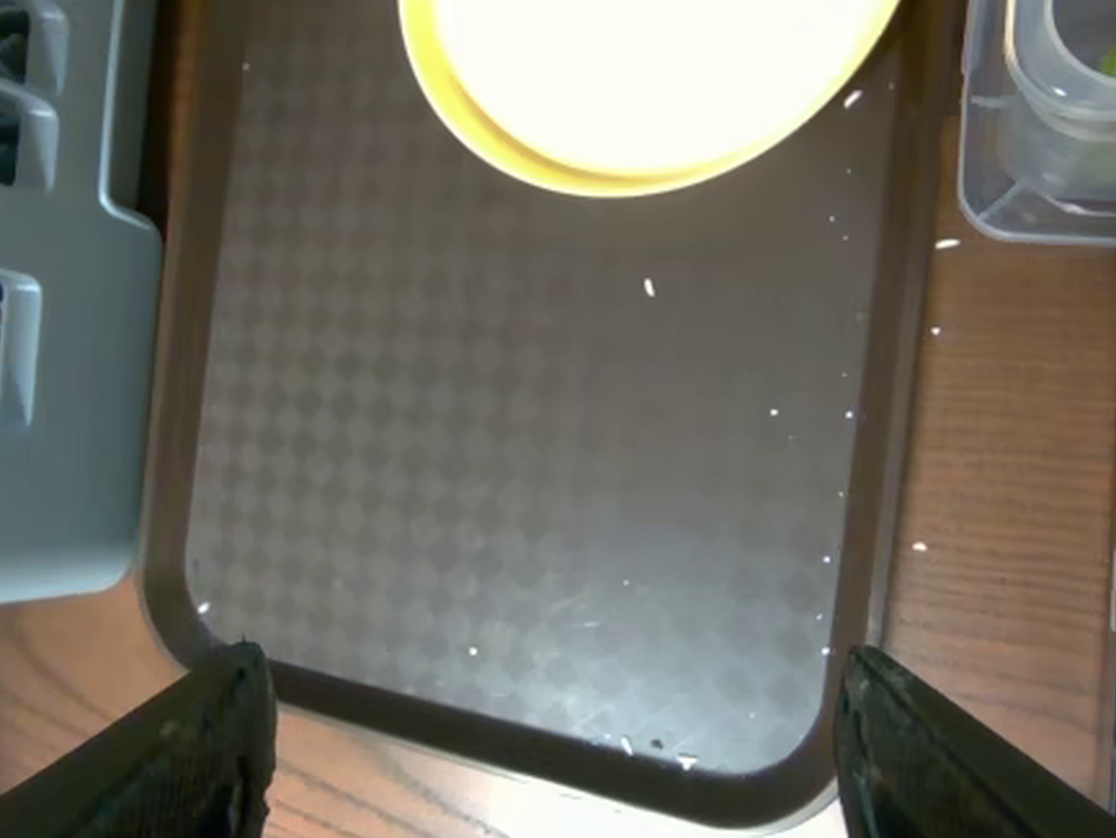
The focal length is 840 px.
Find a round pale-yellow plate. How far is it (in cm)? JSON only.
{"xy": [622, 68], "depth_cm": 30.5}
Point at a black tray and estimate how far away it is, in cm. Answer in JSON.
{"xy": [527, 478], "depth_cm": 31.7}
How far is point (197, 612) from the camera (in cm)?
37.0
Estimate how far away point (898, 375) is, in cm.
27.3
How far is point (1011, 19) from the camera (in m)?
0.179
